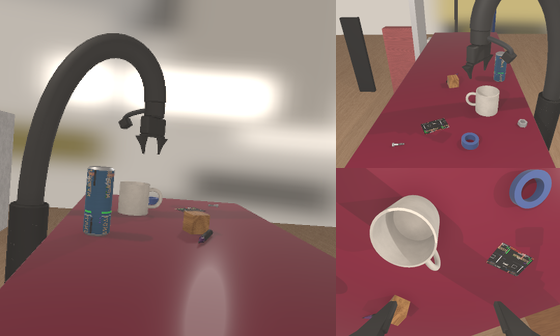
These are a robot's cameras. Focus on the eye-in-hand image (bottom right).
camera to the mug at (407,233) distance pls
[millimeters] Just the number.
246

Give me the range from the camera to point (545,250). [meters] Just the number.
0.273

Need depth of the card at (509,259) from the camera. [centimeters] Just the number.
28.3

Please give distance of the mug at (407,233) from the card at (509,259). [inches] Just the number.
8.3

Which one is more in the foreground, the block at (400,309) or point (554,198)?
point (554,198)

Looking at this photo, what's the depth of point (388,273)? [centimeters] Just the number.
30.0

